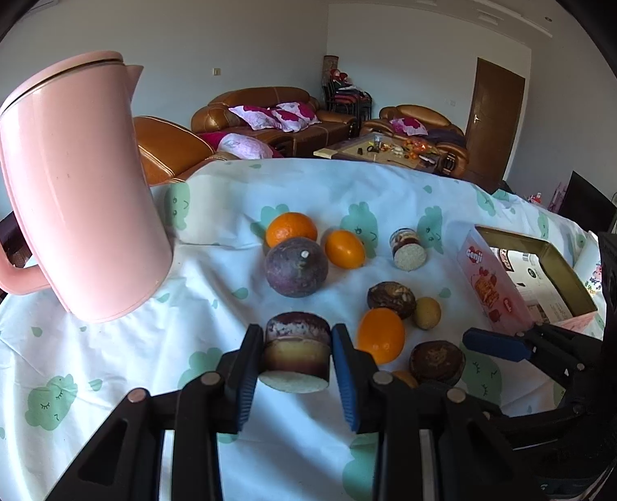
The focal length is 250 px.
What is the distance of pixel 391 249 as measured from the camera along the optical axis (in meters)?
0.247

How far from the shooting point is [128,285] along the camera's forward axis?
0.561 feet

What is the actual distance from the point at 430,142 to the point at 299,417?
143.33 inches

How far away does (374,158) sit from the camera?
63.90 inches

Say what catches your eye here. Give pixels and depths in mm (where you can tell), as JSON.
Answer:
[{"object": "pink kettle", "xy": [80, 185]}, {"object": "cloth-covered table", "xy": [100, 377], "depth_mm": 120}]

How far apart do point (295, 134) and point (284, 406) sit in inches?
96.08

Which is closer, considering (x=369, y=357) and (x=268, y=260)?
(x=369, y=357)

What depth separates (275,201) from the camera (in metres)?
0.259

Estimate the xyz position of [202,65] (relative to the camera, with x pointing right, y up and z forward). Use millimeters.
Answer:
(-1038, 1929, 1862)

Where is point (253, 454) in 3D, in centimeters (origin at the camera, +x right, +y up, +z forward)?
(-2.9, -11.3, 10.1)

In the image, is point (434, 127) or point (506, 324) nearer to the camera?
point (506, 324)

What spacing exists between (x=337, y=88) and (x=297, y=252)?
4.272 meters

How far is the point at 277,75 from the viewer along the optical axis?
2823 mm

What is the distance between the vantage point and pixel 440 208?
0.908ft

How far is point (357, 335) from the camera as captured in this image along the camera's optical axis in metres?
0.161

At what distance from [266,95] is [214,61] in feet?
2.540

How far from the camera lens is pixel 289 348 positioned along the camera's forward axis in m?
0.099

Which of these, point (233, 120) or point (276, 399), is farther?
point (233, 120)
